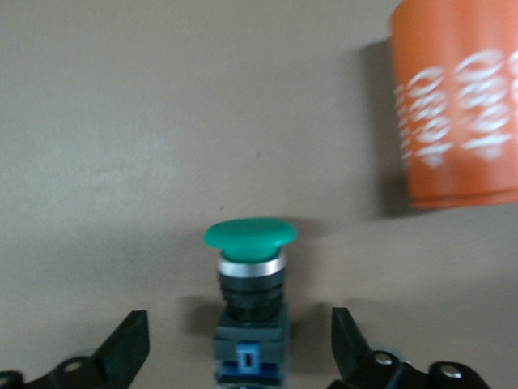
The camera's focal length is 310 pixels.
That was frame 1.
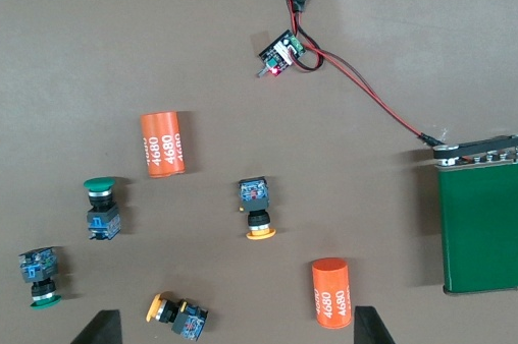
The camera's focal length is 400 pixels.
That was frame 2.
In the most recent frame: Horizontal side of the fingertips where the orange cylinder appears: left
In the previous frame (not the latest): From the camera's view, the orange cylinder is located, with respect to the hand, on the right.
